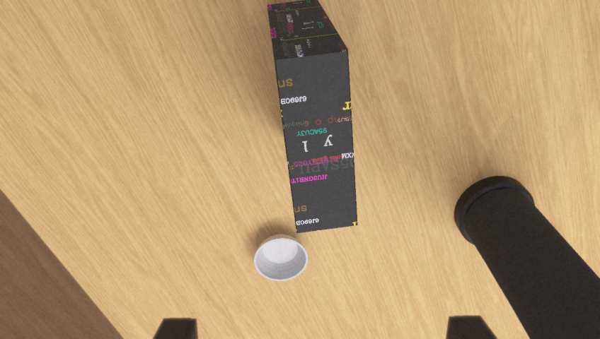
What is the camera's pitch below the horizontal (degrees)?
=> 61
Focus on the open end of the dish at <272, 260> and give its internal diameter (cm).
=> 6
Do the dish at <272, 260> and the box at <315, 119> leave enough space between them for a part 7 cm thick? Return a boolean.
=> True
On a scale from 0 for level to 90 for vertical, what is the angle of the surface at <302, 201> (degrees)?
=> 0
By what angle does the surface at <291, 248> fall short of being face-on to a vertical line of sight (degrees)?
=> 0
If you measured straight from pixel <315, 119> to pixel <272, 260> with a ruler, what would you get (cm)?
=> 31
